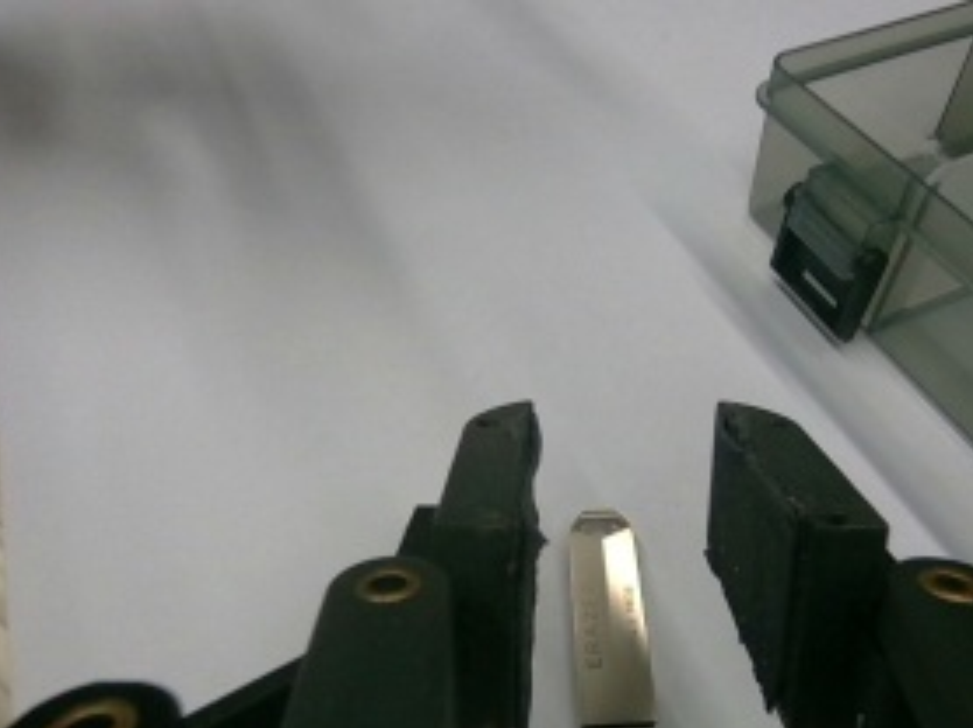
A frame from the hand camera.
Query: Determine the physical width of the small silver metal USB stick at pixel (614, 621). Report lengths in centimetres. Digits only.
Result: 1.3
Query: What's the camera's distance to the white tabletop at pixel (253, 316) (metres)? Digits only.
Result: 0.178
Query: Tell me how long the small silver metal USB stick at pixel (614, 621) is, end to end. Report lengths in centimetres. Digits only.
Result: 3.8
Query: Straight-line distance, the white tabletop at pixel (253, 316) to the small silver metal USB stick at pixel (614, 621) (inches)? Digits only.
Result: 4.4
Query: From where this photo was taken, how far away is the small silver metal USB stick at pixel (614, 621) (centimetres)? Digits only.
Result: 13.0
